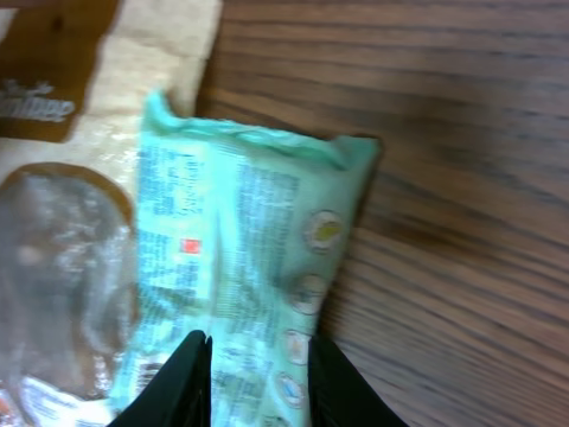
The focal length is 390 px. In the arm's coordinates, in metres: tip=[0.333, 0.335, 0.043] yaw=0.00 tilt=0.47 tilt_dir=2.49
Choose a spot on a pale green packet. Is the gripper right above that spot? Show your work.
Pale green packet: pixel (251, 187)
Spot straight below the gripper: (299, 315)
Offset right in the image ≈ -0.014 m
Offset up in the image ≈ 0.039 m
Image right, in the arm's axes = (cos(yaw), sin(yaw)) = (cos(0.00), sin(0.00)) = (1.000, 0.000)
Image up, in the arm's axes = (-sin(yaw), cos(yaw)) = (0.000, 1.000)
Move = offset right · image right + offset up · image up = -0.014 · (1.000, 0.000) + 0.039 · (0.000, 1.000) = (-0.014, 0.039) m
Target = tip + move = (0.333, 0.335) + (-0.014, 0.039) = (0.319, 0.374) m
Distance to move = √((-0.014)² + 0.039²) = 0.041 m
Lined up (within 0.02 m)? 0.041 ≥ 0.02, so no
